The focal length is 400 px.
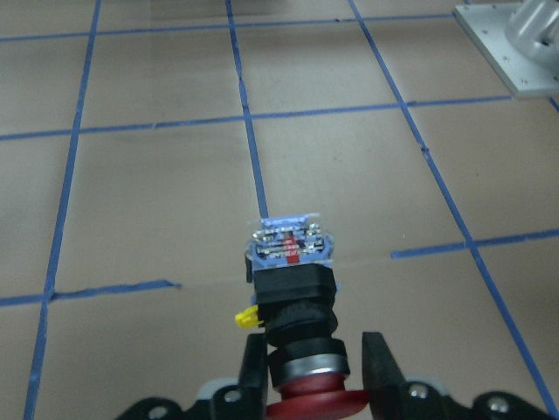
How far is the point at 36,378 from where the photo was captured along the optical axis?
380 millimetres

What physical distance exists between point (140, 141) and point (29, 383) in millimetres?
323

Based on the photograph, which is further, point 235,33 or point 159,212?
point 235,33

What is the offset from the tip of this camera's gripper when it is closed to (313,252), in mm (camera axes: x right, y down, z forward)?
(1, -40, 14)

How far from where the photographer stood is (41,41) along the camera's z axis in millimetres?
692

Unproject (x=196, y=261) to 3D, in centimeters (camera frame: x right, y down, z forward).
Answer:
(-9.9, 5.9, 46.1)

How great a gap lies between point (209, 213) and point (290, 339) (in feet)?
1.186

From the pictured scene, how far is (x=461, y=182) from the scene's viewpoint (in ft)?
1.815

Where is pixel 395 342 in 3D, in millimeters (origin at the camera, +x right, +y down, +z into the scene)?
(116, 138, 418)

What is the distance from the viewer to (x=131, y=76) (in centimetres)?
64.9

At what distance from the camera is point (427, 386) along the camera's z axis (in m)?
0.113

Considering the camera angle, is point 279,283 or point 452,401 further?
point 279,283

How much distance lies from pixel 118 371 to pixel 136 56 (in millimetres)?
515

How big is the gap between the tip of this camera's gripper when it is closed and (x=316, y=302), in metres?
0.021

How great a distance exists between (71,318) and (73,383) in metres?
0.066

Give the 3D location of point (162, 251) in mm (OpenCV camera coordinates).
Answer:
(-139, 49, 467)

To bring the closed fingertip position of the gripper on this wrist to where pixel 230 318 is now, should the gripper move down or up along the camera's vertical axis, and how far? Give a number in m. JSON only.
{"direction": "down", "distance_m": 0.056}

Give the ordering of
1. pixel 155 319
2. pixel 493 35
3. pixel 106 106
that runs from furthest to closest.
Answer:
1. pixel 493 35
2. pixel 106 106
3. pixel 155 319

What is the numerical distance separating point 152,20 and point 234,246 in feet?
1.685

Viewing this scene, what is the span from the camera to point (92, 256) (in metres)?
0.459

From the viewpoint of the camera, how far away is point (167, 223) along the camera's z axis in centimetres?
48.9

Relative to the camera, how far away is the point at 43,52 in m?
0.674

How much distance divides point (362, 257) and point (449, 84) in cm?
38.5

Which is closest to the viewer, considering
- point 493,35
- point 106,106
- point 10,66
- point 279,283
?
point 279,283

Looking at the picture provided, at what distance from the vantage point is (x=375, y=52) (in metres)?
0.724

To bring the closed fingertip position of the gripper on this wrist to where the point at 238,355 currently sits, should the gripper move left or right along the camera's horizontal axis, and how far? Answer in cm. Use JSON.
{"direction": "left", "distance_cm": 5.7}

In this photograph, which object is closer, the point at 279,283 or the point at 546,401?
the point at 279,283
